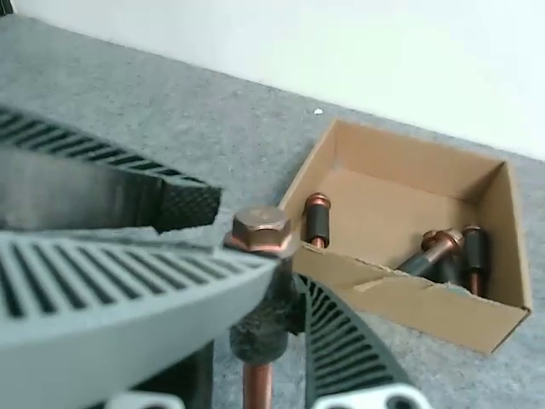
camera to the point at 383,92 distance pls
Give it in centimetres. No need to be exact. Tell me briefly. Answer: Looks like 46 centimetres.
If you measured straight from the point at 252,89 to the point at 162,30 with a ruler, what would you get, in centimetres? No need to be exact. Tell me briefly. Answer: Just about 16 centimetres.
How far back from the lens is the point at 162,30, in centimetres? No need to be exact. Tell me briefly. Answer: About 54 centimetres.
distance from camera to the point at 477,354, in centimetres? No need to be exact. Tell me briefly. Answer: 24 centimetres from the camera.
